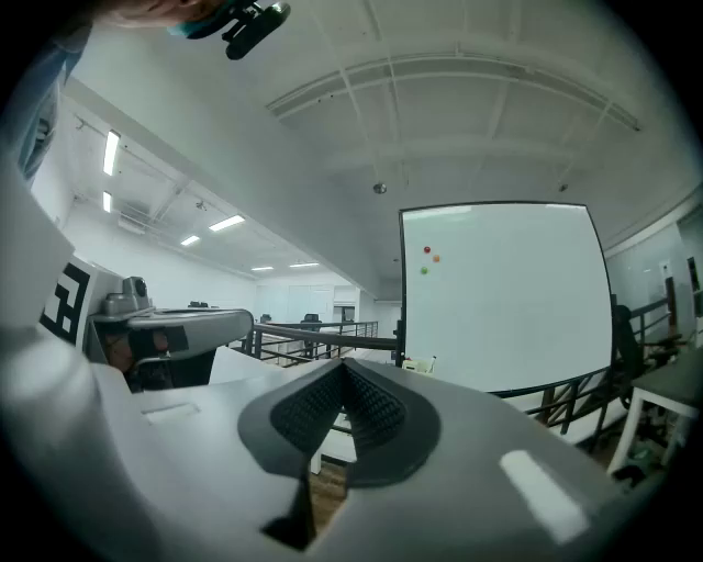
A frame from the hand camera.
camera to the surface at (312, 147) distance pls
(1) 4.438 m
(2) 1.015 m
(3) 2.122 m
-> 3
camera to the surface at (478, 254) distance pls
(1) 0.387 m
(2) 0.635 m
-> 2
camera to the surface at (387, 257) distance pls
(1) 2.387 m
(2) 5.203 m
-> 2
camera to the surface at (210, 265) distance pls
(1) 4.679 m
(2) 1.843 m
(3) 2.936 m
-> 1
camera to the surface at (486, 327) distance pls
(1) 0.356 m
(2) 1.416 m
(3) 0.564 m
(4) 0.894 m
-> 3
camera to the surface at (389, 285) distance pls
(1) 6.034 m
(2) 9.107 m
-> 1
